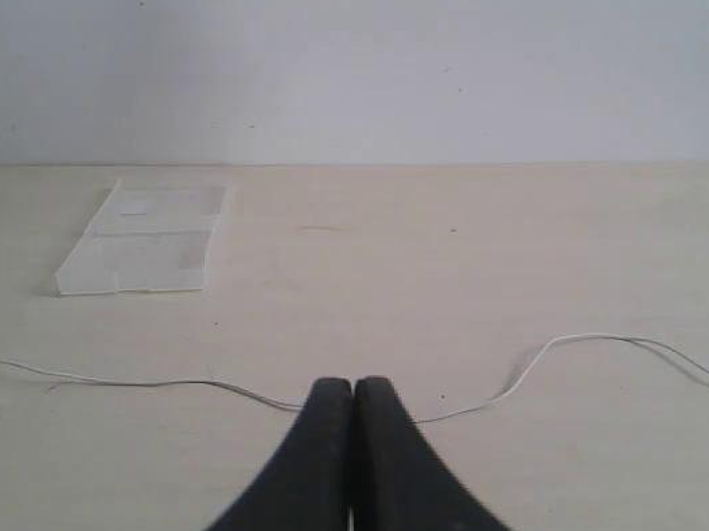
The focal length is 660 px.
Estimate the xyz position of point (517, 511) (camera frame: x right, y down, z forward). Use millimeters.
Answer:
(82, 124, 343)

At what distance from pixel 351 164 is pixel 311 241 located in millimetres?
171

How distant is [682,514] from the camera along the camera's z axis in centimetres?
34.2

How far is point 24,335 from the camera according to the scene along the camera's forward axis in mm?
469

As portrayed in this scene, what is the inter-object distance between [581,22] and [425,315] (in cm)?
34.0

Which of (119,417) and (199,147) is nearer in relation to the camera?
(119,417)

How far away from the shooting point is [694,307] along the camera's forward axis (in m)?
0.494

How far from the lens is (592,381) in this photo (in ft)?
1.395

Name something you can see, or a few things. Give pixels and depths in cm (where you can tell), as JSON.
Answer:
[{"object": "cable", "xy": [124, 383]}, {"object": "case", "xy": [143, 254], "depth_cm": 55.9}]

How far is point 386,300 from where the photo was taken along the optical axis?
50.0 cm

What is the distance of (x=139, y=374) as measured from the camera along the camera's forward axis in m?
0.432

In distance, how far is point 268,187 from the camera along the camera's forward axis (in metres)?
0.673

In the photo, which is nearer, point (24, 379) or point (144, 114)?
point (24, 379)

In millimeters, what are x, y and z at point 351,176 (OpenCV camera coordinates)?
(-3, -93, 693)

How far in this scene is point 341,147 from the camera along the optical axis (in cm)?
70.6

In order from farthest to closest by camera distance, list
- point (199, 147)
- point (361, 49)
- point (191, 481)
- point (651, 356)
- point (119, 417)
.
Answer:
point (199, 147)
point (361, 49)
point (651, 356)
point (119, 417)
point (191, 481)

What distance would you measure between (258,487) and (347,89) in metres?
0.621

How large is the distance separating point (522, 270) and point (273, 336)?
20.9 cm
